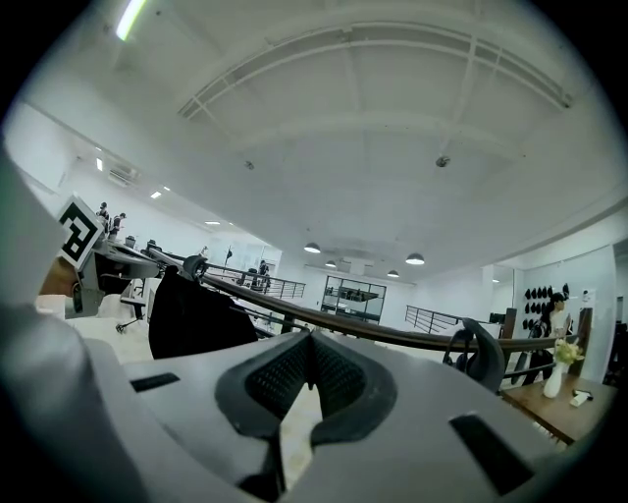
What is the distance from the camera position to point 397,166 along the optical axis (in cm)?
224.2

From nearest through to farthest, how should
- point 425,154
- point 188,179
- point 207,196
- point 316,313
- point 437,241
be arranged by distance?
point 316,313
point 425,154
point 188,179
point 207,196
point 437,241

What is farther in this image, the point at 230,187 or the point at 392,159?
the point at 230,187

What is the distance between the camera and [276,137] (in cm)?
220.1

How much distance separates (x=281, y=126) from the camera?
1998 millimetres

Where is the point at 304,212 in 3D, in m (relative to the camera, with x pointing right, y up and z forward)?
(-0.274, 1.366, 4.342)

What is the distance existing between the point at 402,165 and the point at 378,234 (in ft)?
8.312

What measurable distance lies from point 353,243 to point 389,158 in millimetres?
3509

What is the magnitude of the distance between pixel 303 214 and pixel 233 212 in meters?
2.049

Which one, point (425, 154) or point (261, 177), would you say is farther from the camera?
point (261, 177)

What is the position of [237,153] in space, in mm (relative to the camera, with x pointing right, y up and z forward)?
(-1584, 2183, 2531)

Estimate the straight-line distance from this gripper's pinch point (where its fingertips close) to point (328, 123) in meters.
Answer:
2.796

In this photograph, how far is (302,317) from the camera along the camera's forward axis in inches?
31.12

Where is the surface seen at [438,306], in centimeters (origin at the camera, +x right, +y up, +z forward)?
(401.7, -154.4, 385.3)

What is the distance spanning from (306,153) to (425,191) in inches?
98.18

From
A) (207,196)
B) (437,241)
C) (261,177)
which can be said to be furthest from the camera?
(437,241)

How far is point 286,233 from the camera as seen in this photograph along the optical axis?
16.545ft

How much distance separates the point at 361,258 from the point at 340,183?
3.873 m

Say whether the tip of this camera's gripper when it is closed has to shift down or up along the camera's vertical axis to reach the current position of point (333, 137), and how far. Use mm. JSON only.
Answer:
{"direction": "up", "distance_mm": 2089}

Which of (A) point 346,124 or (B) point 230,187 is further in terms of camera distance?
(B) point 230,187

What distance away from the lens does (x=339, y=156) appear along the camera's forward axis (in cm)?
242.9

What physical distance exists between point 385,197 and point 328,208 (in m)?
1.527

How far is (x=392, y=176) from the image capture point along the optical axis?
2472mm

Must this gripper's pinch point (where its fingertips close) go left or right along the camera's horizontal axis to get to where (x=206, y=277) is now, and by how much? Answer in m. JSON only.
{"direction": "left", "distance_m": 0.805}

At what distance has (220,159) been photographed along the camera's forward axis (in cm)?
234.2

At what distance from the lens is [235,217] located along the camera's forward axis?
10.880 feet

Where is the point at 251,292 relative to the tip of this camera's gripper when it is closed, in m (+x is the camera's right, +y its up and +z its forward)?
(-0.408, -0.175, 0.832)
